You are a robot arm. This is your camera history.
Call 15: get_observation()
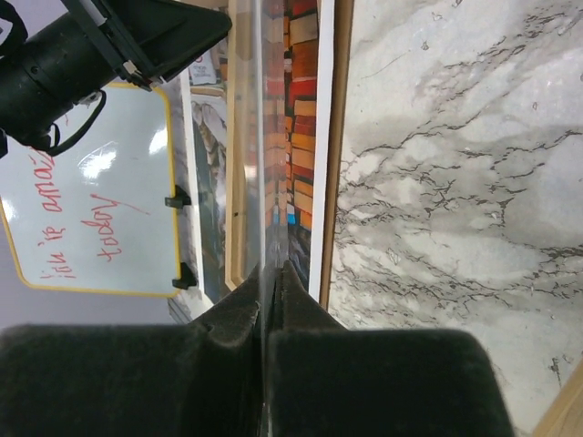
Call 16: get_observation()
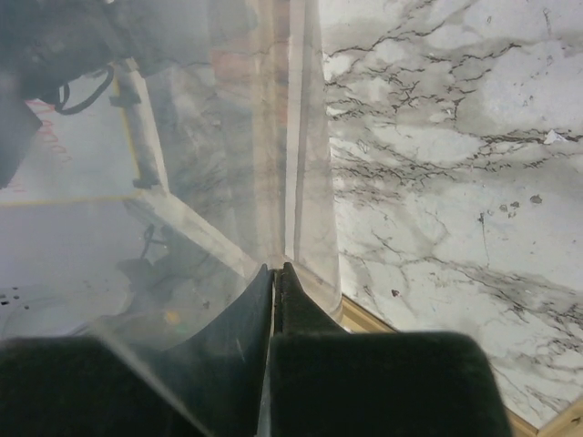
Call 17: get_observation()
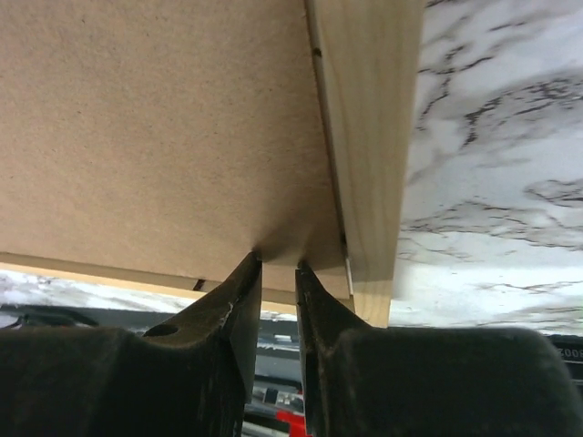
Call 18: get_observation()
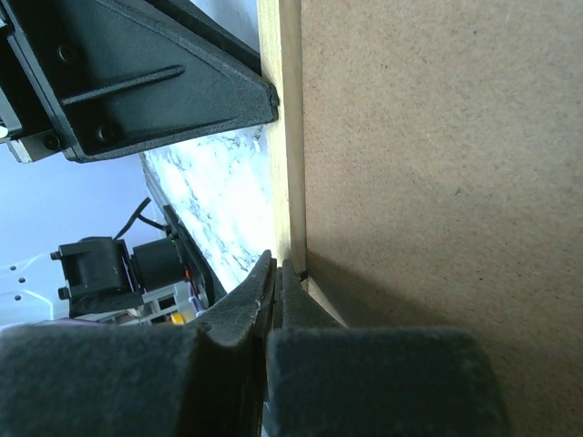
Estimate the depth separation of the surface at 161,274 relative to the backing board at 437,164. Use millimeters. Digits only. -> 360
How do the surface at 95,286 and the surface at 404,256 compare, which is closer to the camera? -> surface at 404,256
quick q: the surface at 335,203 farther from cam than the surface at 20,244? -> no
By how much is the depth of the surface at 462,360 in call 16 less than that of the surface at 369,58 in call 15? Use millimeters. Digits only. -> 183
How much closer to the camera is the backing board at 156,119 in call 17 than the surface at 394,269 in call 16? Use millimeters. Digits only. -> 218
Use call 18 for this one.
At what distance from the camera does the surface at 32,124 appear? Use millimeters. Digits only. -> 130
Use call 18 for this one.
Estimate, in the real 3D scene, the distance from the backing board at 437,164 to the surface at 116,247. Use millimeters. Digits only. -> 430
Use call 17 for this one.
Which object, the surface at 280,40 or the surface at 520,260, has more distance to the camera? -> surface at 520,260
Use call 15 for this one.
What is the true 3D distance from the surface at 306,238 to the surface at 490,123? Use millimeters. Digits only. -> 172
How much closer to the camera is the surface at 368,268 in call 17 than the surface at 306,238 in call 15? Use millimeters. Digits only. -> 163
